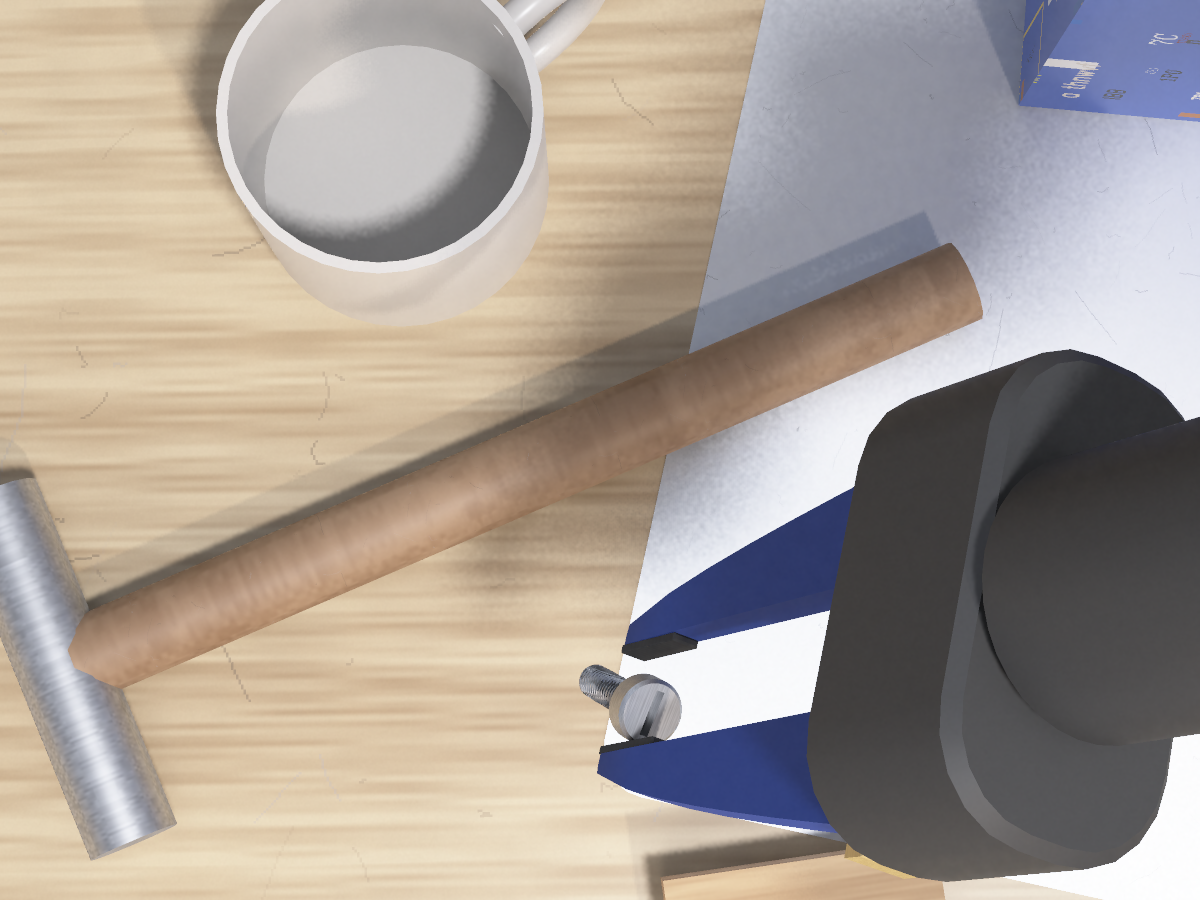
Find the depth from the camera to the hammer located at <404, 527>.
785 mm

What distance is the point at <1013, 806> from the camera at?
452 mm

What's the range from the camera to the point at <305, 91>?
823 mm

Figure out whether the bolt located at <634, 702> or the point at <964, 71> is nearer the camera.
the bolt located at <634, 702>

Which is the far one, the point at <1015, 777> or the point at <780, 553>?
the point at <780, 553>

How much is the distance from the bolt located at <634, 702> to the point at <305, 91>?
301 mm

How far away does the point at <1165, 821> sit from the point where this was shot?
801 mm

